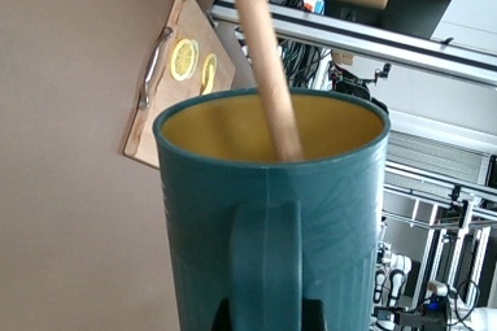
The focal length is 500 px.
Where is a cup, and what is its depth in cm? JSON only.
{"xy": [267, 235], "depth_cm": 12.7}
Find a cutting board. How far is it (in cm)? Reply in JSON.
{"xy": [164, 87], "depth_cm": 68.5}
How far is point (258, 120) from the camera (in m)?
0.193
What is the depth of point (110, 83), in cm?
57.6
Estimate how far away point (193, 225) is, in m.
0.146
